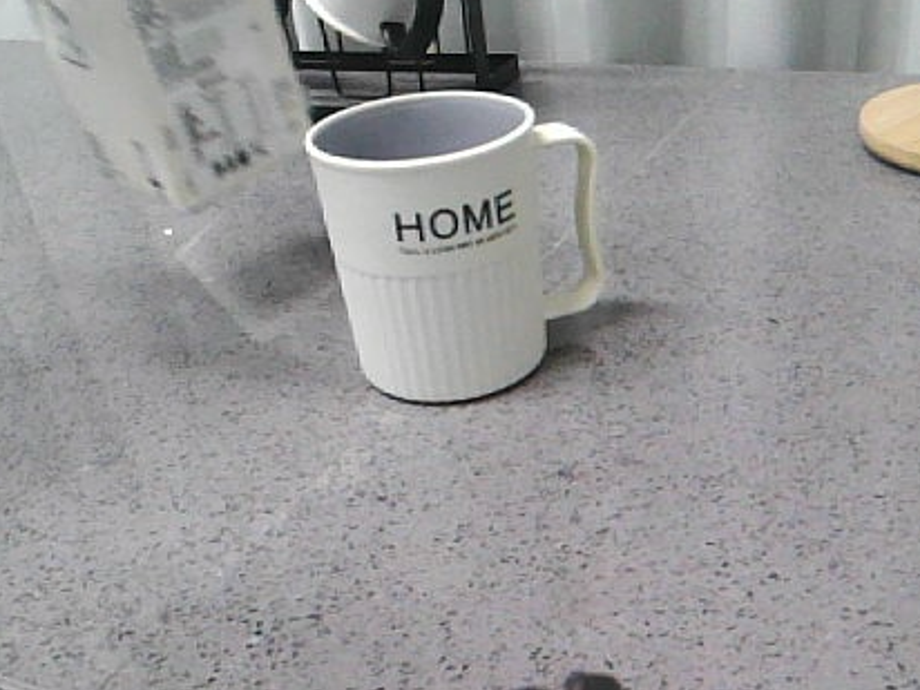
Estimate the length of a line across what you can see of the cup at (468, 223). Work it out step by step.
Actual size ~ 11.4 cm
Edge pixels: (436, 92), (509, 384)
Size in pixels = sqrt((509 - 436)**2 + (384 - 92)**2) = 301 px
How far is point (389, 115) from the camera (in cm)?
41.8
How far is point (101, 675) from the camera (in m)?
0.32
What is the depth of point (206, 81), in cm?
43.8
